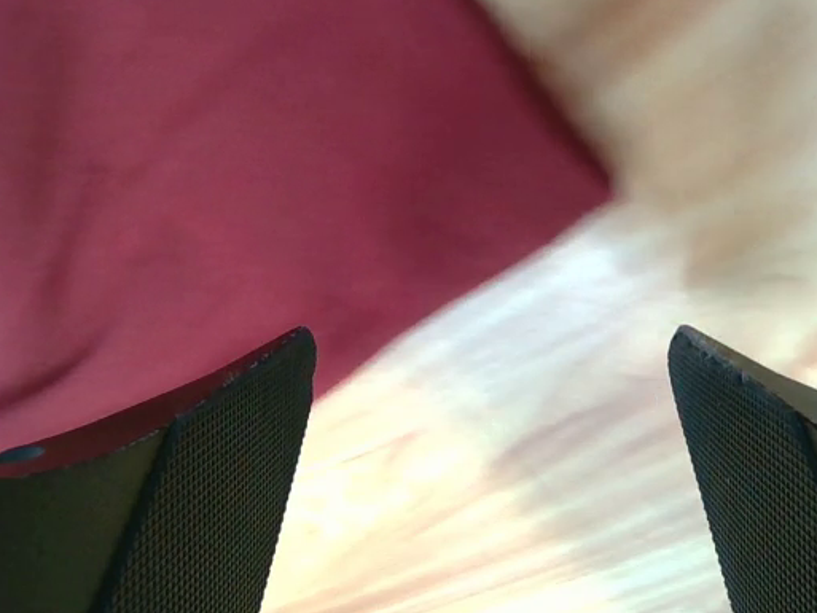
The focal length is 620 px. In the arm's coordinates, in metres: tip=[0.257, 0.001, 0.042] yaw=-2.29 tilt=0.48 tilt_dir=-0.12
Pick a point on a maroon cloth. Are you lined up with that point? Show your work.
Maroon cloth: at (269, 129)
Spot straight below the gripper: (520, 297)
Gap right in the image ≈ -0.069 m
Gap up in the image ≈ 0.043 m
Image right, in the arm's axes = (cos(yaw), sin(yaw)) = (cos(-2.29), sin(-2.29)) = (-0.659, -0.752)
Image up, in the arm's axes = (-sin(yaw), cos(yaw)) = (0.752, -0.659)
Move = gap right × image right + gap up × image up = -0.069 × (-0.659, -0.752) + 0.043 × (0.752, -0.659) = (0.078, 0.024) m
New position = tip + move = (0.257, 0.001) + (0.078, 0.024) = (0.335, 0.025) m
Length of the move = √(0.078² + 0.024²) = 0.082 m
Lined up (within 0.02 m)? 0.082 ≥ 0.02, so no
